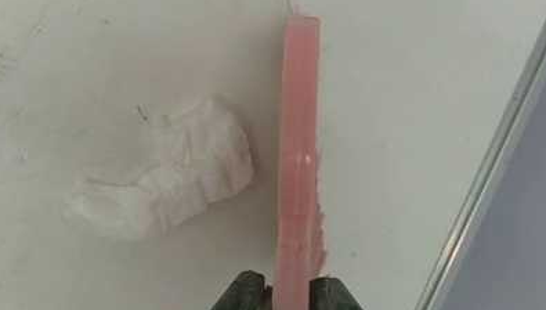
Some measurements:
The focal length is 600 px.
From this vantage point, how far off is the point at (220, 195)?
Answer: 0.263 metres
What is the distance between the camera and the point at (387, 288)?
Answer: 0.314 metres
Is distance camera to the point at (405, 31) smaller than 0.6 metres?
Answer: Yes
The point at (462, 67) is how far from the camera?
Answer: 0.310 metres
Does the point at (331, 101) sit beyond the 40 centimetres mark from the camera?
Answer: No
